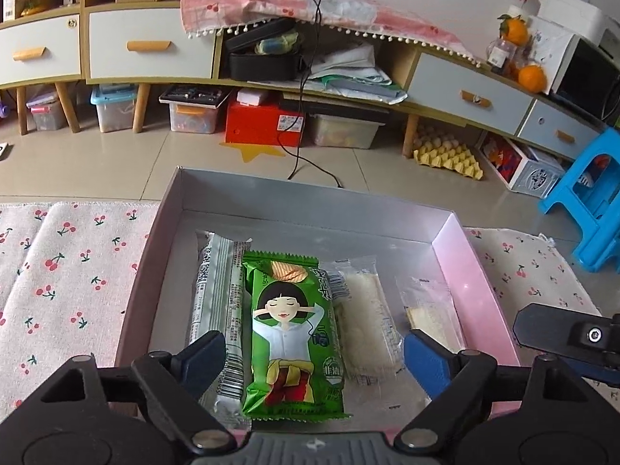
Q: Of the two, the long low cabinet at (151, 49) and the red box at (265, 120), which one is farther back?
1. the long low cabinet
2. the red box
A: 2. the red box
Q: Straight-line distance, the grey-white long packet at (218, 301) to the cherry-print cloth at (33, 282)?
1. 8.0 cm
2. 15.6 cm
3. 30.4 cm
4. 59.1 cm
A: 2. 15.6 cm
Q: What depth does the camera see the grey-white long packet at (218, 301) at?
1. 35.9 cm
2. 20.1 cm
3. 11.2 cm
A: 2. 20.1 cm
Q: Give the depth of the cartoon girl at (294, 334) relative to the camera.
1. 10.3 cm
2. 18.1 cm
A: 2. 18.1 cm
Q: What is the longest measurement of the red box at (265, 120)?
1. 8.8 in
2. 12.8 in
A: 1. 8.8 in
